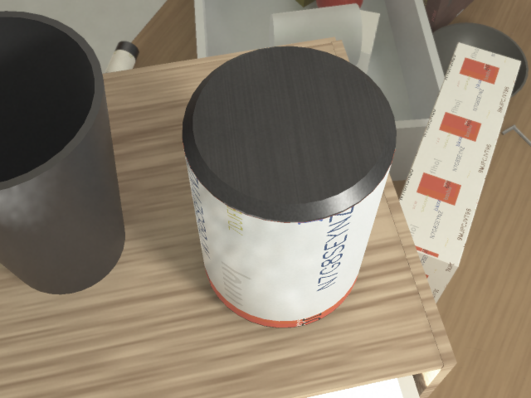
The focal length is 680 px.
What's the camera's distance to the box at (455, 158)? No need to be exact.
0.55 meters
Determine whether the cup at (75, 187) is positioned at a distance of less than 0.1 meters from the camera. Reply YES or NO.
NO
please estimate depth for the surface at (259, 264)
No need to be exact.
0.25 meters
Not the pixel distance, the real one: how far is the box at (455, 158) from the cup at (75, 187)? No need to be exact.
0.38 meters
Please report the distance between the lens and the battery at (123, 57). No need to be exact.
0.97 meters
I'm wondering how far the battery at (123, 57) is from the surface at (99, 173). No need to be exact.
0.75 meters
